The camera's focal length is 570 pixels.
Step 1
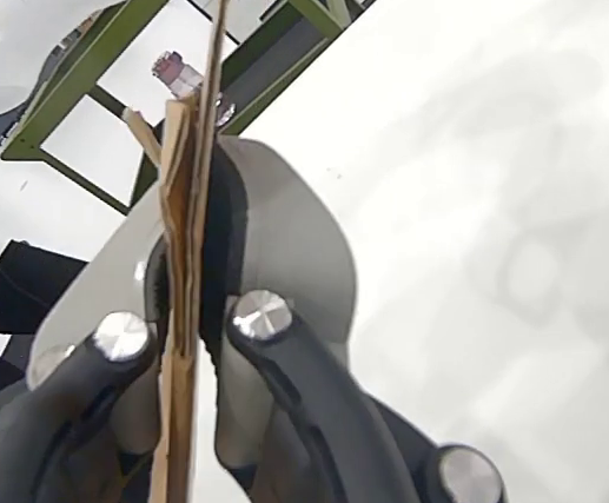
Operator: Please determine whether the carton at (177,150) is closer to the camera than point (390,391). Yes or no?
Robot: yes
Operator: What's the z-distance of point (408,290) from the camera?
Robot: approximately 39.8 centimetres
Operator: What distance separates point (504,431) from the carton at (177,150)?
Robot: approximately 26.5 centimetres
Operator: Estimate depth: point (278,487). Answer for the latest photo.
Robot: approximately 8.5 centimetres
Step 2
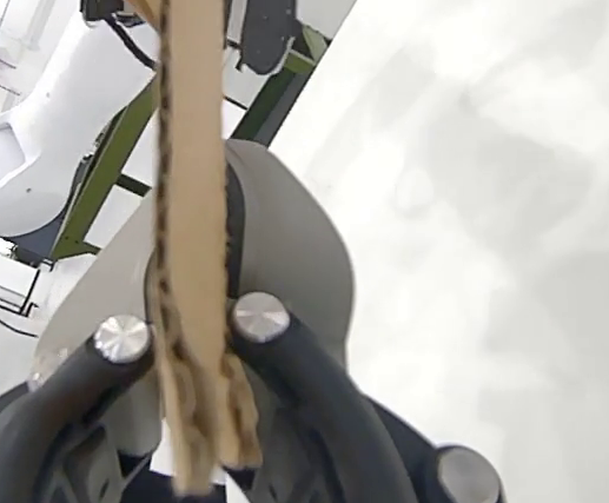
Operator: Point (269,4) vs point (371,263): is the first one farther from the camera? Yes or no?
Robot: no
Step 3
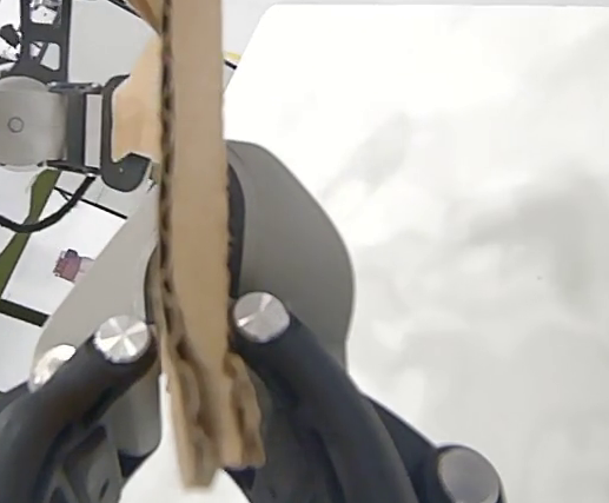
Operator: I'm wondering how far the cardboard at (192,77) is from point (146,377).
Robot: approximately 4.4 centimetres
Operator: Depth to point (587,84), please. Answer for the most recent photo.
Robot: approximately 27.8 centimetres
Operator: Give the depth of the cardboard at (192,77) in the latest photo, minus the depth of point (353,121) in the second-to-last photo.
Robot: -49.7 centimetres
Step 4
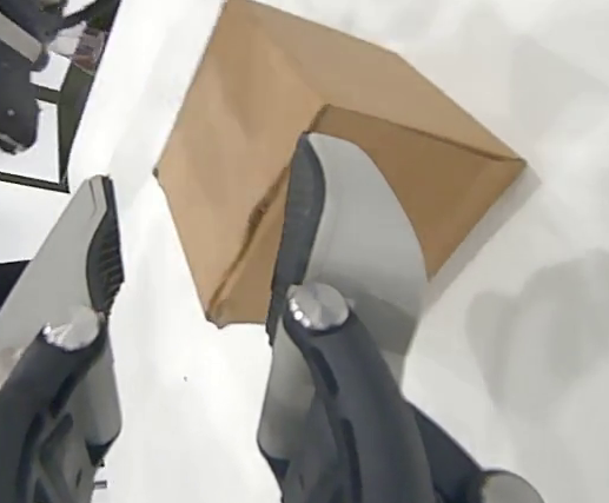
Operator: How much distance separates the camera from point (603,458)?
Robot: approximately 16.0 centimetres
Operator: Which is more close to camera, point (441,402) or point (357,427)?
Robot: point (357,427)
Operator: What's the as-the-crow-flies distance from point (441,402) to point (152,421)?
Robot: approximately 25.8 centimetres
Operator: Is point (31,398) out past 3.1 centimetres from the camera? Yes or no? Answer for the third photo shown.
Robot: yes
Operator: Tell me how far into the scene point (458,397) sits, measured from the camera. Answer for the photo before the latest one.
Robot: approximately 29.1 centimetres
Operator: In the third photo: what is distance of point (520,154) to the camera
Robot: approximately 30.0 centimetres
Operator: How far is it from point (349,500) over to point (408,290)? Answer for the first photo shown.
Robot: approximately 33.7 centimetres
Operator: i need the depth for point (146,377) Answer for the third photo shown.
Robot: approximately 8.1 centimetres
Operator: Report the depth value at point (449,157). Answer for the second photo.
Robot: approximately 42.7 centimetres
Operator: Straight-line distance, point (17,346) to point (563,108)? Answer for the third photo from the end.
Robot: approximately 93.2 centimetres
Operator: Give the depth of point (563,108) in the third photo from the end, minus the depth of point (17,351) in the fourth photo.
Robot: 26.8 centimetres
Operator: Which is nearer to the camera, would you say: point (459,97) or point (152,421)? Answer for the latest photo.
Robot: point (459,97)
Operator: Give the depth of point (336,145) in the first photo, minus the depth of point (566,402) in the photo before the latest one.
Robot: 28.8 centimetres
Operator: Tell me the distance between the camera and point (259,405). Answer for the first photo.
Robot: approximately 8.6 centimetres
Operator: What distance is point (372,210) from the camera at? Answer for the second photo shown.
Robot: approximately 49.5 centimetres
